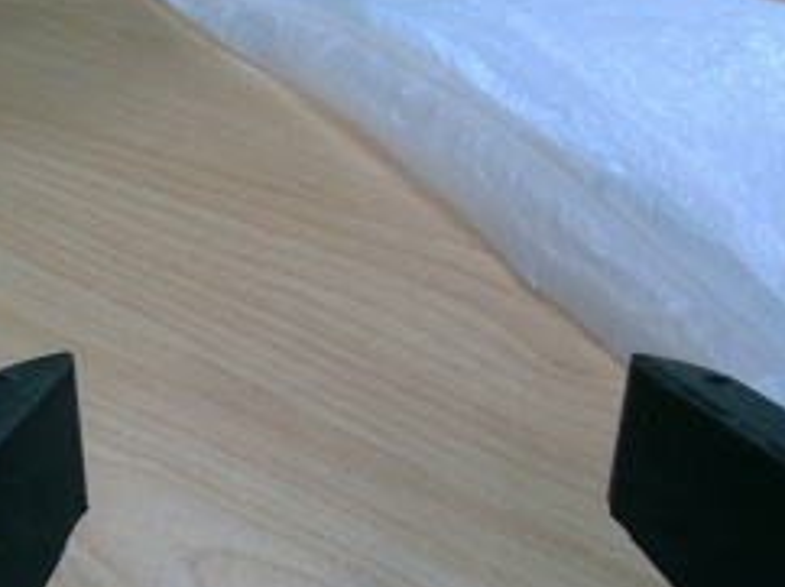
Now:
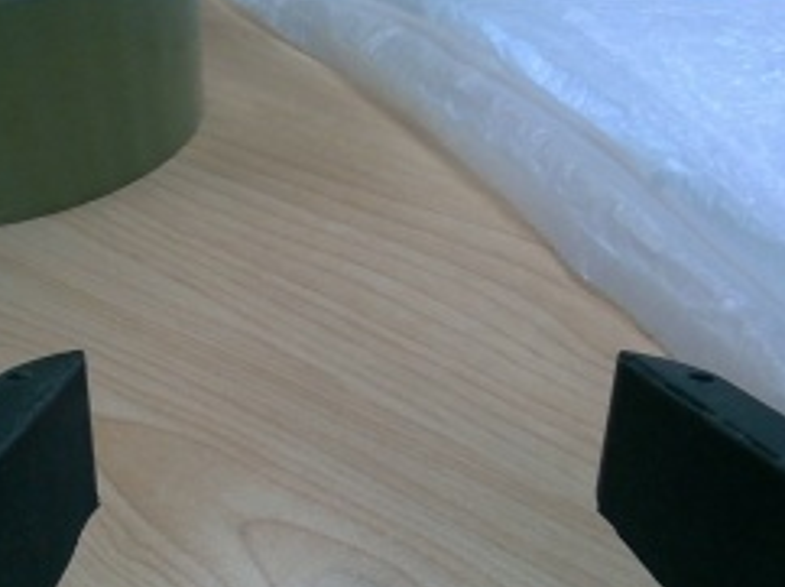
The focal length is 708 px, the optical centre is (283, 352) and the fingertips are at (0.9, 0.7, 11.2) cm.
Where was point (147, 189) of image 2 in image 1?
[92, 210]
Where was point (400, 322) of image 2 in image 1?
[350, 338]
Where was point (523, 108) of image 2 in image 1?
[467, 115]
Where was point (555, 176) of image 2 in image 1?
[500, 182]
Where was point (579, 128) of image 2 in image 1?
[522, 133]
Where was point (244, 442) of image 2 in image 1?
[194, 471]
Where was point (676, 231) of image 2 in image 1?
[619, 235]
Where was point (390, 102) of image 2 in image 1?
[340, 113]
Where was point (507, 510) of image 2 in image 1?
[459, 528]
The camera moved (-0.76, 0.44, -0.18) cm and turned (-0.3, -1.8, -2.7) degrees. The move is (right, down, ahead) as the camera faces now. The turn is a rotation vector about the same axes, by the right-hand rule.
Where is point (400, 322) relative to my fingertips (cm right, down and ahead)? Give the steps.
Match in image 1: (350, 338)
Lens distortion: small
Without the rotation = (350, 338) rotated by (0.3, 1.8, 2.7) degrees = (373, 338)
Shift in x = 373 - 400 = -27 px
Pixels from centre = 373 - 283 = 90 px
Depth = (focal length × move right - pixels from centre × move ahead) / shift = (708 × (-0.76) - 90 × (-0.18)) / (-27) = (-538.08 - (-16.2)) / (-27) = -521.88 / (-27) = 19.3 cm
Right of the camera = (x - centre x) × depth / focal length = (400 - 283) × 19.3 / 708 = 3.2 cm
Down from the camera = (y - centre y) × depth / focal length = (322 - 352) × 19.3 / 708 = -0.8 cm
From the fingertips = (right, down, depth) - fingertips = (3.2, -0.8, 19.3) - (0.9, 0.7, 11.2) = (2.3, -1.5, 8.1) cm
Is that point where the fingertips would close? no
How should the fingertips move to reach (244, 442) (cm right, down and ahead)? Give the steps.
Match in image 1: (194, 471)
Lens distortion: small
Without the rotation = (194, 471) rotated by (0.3, 1.8, 2.7) degrees = (211, 463)
Shift in x = 211 - 244 = -33 px
Pixels from centre = 211 - 283 = -72 px
Depth = (focal length × move right - pixels from centre × move ahead) / shift = (708 × (-0.76) - (-72) × (-0.18)) / (-33) = (-538.08 - 12.96) / (-33) = -551.04 / (-33) = 16.7 cm
Right of the camera = (x - centre x) × depth / focal length = (244 - 283) × 16.7 / 708 = -0.9 cm
Down from the camera = (y - centre y) × depth / focal length = (442 - 352) × 16.7 / 708 = 2.1 cm
From the fingertips = (right, down, depth) - fingertips = (-0.9, 2.1, 16.7) - (0.9, 0.7, 11.2) = (-1.8, 1.4, 5.5) cm
Is that point where the fingertips would close? no
